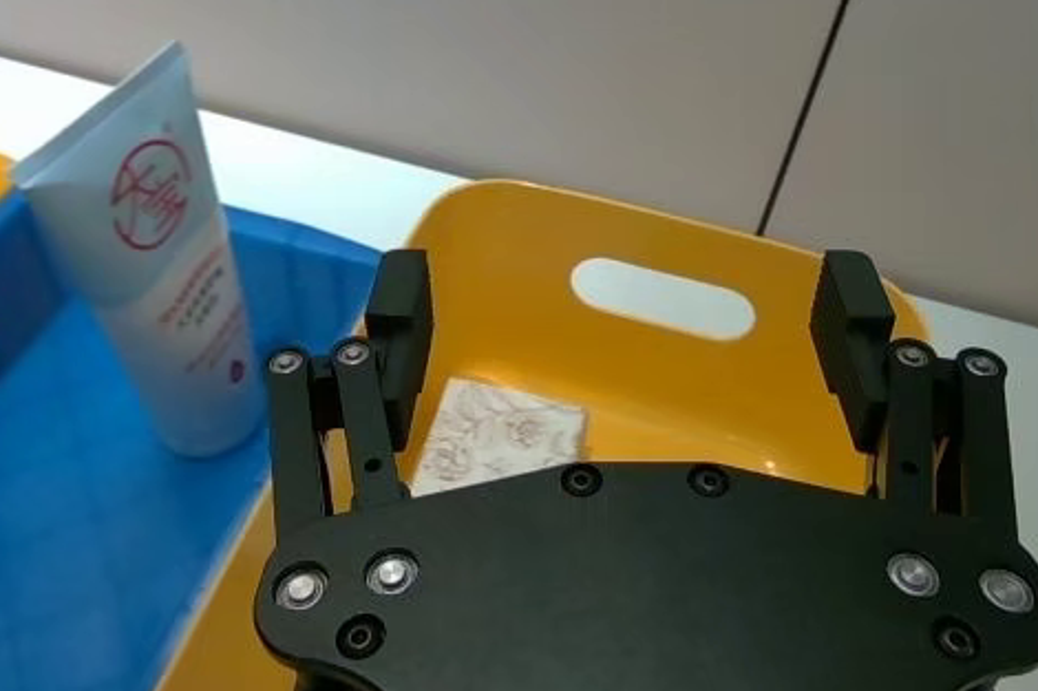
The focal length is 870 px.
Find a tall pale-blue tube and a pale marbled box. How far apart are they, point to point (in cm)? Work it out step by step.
Tall pale-blue tube: pixel (168, 252), depth ≈ 30.3 cm
Pale marbled box: pixel (495, 442), depth ≈ 37.6 cm
Gap across the image ≈ 13.6 cm
Depth gap = 37.6 - 30.3 = 7.3 cm
Distance = √(gap across the image² + depth gap²) = √(13.6² + 7.3²) = 15.4 cm
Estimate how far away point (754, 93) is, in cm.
42.8
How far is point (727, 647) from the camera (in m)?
0.100
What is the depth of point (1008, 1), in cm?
36.9
